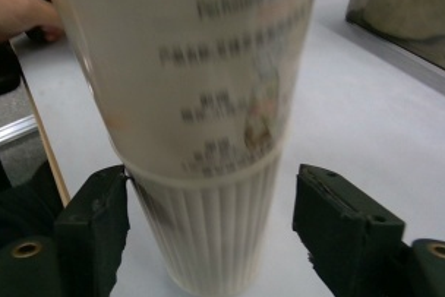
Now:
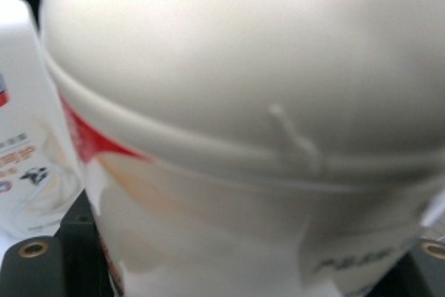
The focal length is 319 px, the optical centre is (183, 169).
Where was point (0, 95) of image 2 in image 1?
out of view
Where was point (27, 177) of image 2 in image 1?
out of view
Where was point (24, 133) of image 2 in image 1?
out of view
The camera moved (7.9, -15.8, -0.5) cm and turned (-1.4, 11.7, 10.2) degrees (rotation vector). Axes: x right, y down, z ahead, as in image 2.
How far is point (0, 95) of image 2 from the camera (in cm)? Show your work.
Same point in image 1: out of view, so can't triangulate
Depth ~ 16.9 cm
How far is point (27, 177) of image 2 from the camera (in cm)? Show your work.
Same point in image 1: out of view, so can't triangulate
Depth ~ 22.1 cm
